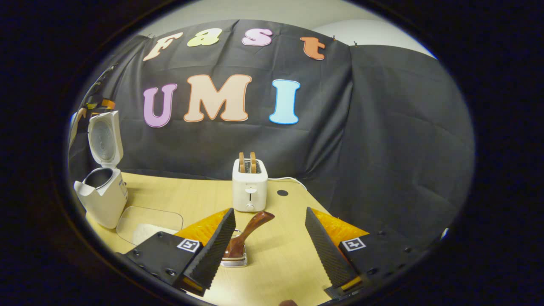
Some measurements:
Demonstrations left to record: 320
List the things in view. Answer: A toaster with bread, a white appliance with an open lid, a brown-handled utensil, a pale table, a black cloth with colourful letters, and two gripper jaws.
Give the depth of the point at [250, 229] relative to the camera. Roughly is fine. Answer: 0.25 m
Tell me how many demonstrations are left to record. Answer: There are 320 demonstrations left to record.
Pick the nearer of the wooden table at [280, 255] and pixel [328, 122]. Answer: the wooden table at [280, 255]
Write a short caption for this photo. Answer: Gripper above a table with a toaster
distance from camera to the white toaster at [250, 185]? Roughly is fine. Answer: 0.45 m
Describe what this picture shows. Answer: A two-jawed gripper reaches over a pale wooden table holding a white toaster with bread in it, a brown-handled utensil and a white appliance with its lid open, in front of a black cloth with colourful letters.
